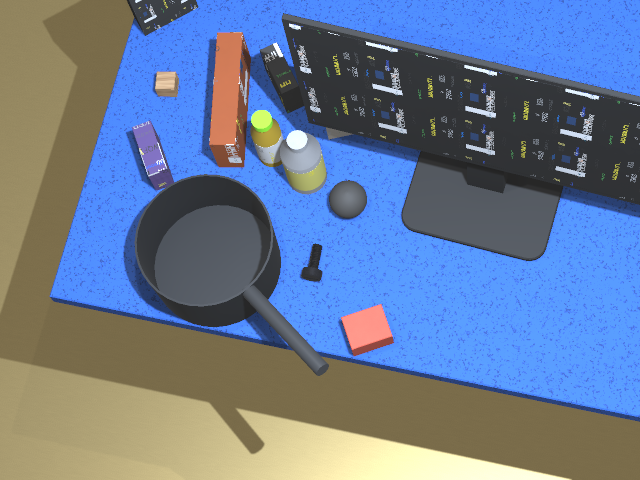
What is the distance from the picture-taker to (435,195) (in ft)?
7.329

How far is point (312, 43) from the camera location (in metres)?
1.909

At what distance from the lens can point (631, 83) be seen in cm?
227.3

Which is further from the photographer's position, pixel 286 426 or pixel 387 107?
pixel 286 426

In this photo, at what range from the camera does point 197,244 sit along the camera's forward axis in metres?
2.252

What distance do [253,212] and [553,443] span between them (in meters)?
1.047

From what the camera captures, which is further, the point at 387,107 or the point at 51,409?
the point at 51,409

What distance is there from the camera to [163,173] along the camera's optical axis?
7.365 feet

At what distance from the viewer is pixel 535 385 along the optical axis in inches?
83.99

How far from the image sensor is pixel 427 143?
210.5 centimetres

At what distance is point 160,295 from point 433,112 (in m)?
0.471

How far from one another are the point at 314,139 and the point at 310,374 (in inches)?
39.82

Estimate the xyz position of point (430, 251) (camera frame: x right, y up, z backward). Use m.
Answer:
(0.163, -0.017, -2.216)

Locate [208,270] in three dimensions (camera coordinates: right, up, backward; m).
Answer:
(-0.166, -0.046, -2.237)

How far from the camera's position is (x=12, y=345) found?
10.456ft

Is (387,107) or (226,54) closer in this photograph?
(387,107)

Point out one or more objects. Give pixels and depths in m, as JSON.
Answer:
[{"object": "bolt", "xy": [313, 265], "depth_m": 2.203}, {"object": "pot", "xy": [215, 257], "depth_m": 2.243}]

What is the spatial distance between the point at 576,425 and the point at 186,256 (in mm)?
1102
